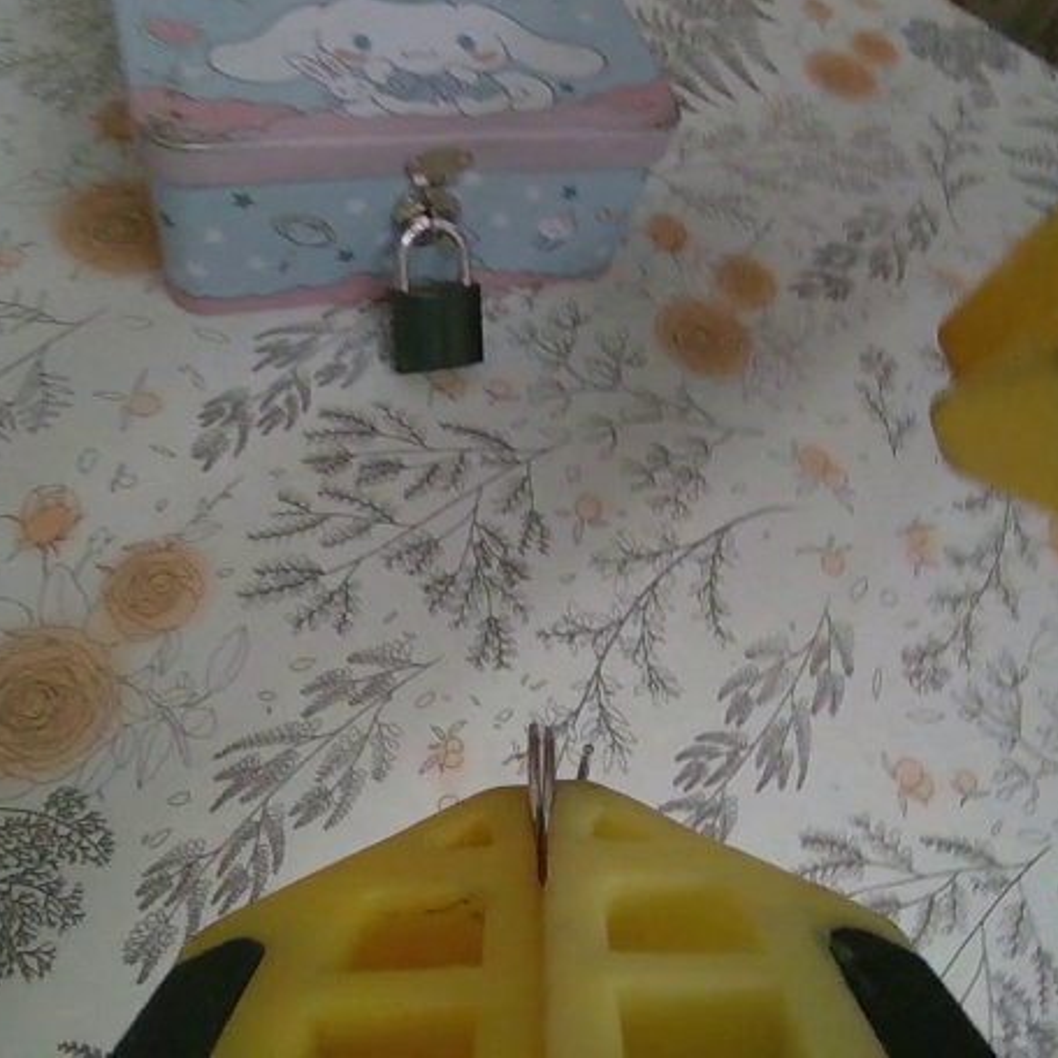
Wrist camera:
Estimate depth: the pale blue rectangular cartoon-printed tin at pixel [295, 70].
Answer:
It's about 273 mm away.
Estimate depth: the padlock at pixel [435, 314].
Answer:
It's about 303 mm away.
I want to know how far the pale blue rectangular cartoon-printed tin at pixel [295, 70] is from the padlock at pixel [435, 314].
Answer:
About 84 mm.
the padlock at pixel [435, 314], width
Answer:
31 mm wide.
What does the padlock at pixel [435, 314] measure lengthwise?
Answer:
My estimate is 51 mm.
